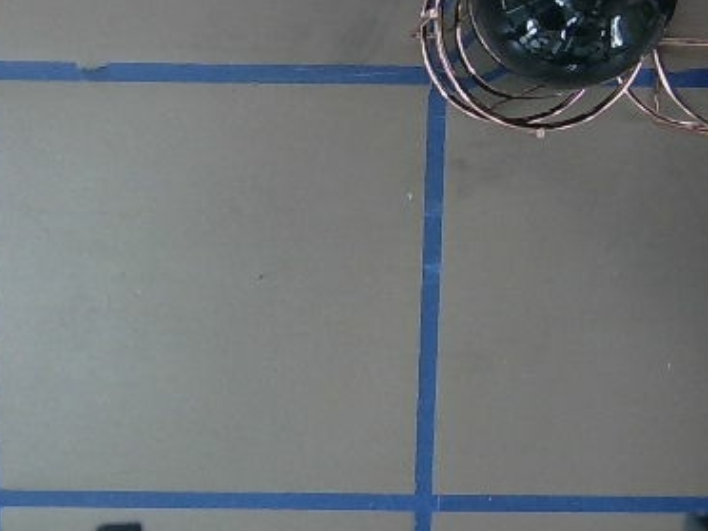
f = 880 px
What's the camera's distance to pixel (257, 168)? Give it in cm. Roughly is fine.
47 centimetres
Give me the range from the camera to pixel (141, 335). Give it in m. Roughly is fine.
0.49 metres
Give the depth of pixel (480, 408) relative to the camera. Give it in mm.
495 millimetres
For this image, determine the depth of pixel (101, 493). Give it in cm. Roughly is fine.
51 centimetres
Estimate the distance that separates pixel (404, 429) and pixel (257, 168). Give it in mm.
166 millimetres
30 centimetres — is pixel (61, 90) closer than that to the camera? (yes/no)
no
